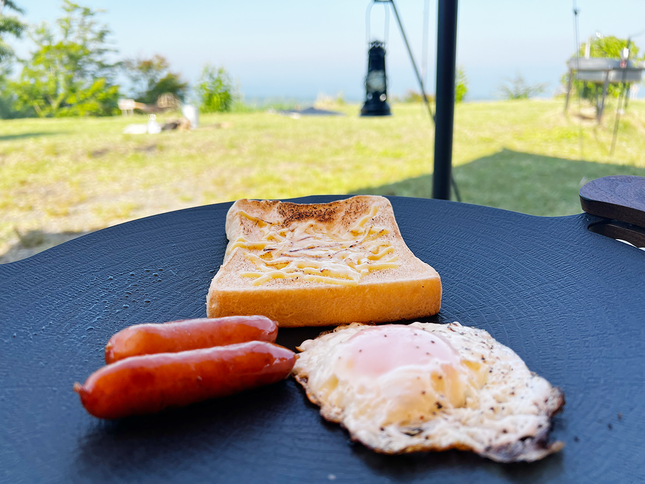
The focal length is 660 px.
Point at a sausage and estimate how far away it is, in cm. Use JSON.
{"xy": [183, 378], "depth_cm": 28.1}
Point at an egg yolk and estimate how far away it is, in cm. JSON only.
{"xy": [403, 374], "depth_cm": 29.2}
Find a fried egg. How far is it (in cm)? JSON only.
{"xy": [429, 390], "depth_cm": 28.6}
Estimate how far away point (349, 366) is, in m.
0.304
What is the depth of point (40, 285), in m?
0.404
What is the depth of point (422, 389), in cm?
28.6
